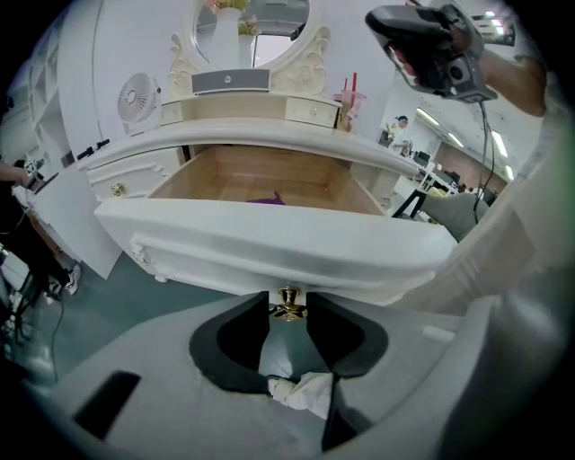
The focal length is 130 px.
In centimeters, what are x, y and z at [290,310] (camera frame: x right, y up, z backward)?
(0.2, -6.2, -9.2)

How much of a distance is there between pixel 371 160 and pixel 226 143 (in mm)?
249

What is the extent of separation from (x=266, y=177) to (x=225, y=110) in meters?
0.35

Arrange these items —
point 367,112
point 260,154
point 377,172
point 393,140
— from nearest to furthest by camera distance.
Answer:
point 377,172
point 260,154
point 367,112
point 393,140

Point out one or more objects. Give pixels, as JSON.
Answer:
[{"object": "small brass knob", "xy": [287, 300]}, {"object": "drawer", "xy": [269, 241]}]

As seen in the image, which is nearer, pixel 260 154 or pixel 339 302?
pixel 339 302

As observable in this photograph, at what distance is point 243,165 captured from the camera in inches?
12.90

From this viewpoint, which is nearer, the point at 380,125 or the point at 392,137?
the point at 380,125

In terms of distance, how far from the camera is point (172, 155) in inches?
7.68

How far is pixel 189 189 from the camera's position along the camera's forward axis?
8.61 inches

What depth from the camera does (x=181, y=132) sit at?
0.18 meters

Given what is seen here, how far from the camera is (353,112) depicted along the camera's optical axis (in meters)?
0.35

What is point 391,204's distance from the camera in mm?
295

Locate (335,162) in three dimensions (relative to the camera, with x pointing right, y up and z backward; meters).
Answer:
(0.116, 0.158, -0.300)

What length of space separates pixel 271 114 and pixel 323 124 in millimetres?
187

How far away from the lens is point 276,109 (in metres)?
0.38

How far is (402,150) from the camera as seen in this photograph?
7.746 ft

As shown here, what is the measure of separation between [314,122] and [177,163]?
0.42 meters
